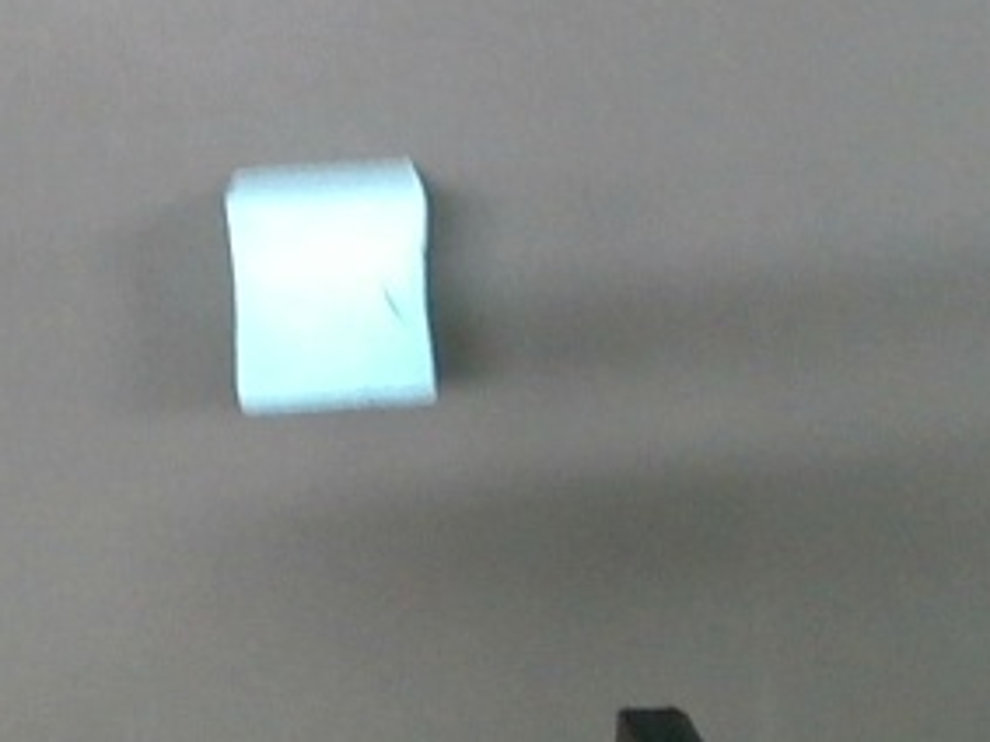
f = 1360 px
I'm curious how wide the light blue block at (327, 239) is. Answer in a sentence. My estimate is 55 millimeters.
